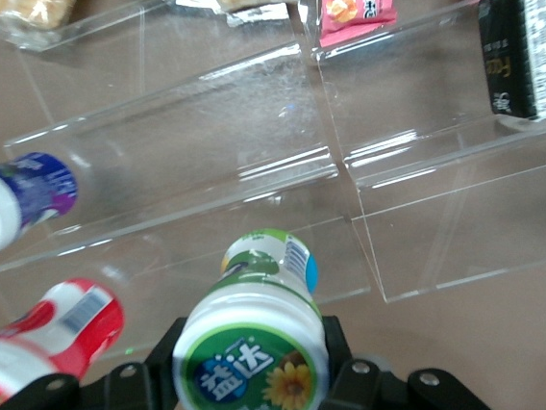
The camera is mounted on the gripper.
Prompt: At what distance from the camera does the green gum appear? Use cm.
Response: 12.0 centimeters

Prompt: How far off is the surface at <115, 45> from the surface at <142, 162>? Use cm.
Response: 10.8 centimeters

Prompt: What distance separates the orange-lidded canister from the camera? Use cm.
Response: no orange-lidded canister in this image

Prompt: Where along the depth axis is the surface at <103, 390>, counting from the camera? Use cm.
Response: 10.7 centimeters

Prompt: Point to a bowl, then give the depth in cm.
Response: can't see any bowl

